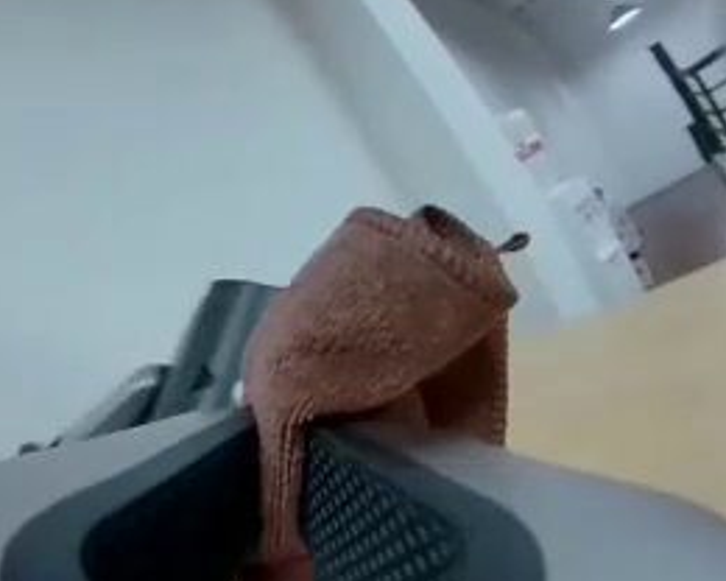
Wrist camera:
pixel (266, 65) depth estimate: 122.7 cm
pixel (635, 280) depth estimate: 218.7 cm
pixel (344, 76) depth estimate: 148.6 cm
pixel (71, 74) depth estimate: 72.0 cm
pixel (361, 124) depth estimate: 150.5 cm
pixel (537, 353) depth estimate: 86.7 cm
